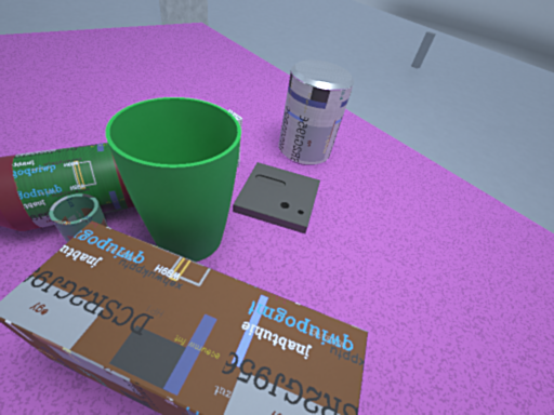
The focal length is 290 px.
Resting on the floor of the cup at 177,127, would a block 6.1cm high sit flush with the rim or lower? Yep.
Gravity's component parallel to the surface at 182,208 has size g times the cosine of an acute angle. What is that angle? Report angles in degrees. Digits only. 5
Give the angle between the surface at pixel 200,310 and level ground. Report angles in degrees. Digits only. 0
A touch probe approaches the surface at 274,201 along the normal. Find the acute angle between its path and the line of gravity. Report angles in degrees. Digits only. 1
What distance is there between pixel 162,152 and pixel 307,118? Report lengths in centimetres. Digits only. 16.9
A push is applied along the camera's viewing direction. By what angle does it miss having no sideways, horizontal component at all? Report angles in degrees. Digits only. 45
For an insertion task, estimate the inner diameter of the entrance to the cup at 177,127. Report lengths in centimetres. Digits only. 8.1
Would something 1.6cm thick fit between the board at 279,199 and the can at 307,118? Yep.
